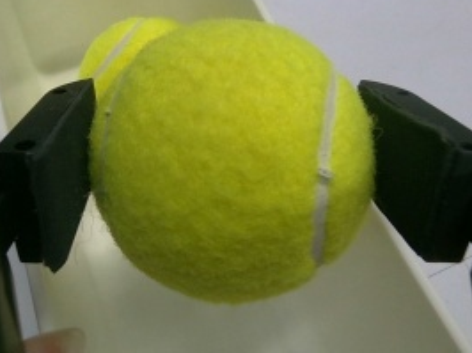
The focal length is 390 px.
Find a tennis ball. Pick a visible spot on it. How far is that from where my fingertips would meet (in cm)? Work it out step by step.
Where the fingertips would meet: pixel (217, 123), depth ≈ 10.8 cm
Tennis ball: pixel (233, 139), depth ≈ 6.0 cm
Ahead = object depth − fingertip depth = 6.0 − 10.8 = -4.8 cm
Right of the fingertips ≈ 0.0 cm
Down from the fingertips ≈ 0.4 cm
Total distance = √(ahead² + right² + down²) = √((-4.8)² + 0.0² + 0.4²) = 4.8 cm
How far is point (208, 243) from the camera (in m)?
0.063
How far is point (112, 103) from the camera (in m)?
0.073
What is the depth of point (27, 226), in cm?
7.4
